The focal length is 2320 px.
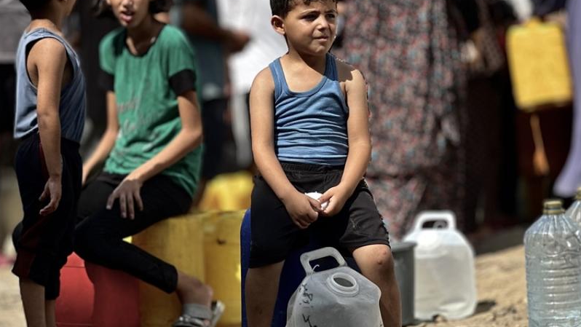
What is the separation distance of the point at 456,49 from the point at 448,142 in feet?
1.96

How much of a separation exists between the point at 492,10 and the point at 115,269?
7.56m

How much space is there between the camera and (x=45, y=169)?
8.90 meters

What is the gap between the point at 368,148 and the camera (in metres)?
8.04

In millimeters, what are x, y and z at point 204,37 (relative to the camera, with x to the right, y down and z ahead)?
(-572, -843, 15562)

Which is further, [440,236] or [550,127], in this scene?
[550,127]

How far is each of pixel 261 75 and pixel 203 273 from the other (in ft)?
7.95

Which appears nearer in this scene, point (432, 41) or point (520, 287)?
point (520, 287)

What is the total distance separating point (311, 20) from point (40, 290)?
177 cm

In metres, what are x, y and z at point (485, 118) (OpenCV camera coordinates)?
(1.43, -0.33, 16.99)

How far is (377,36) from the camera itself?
14760 mm

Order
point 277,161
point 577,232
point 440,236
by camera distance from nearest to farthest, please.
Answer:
point 277,161 → point 577,232 → point 440,236

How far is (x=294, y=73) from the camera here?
8127 millimetres

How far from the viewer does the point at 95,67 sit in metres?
14.1

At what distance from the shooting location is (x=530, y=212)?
1778 centimetres

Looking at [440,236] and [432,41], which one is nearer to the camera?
[440,236]

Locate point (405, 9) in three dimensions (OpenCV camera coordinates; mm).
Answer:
(723, -969, 14648)

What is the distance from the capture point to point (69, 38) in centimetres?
1488

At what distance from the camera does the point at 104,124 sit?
14.1 meters

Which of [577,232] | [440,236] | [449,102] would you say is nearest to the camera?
[577,232]

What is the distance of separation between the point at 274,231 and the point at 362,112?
622mm

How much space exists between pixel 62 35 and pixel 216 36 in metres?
6.38

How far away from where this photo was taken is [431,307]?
36.9 ft
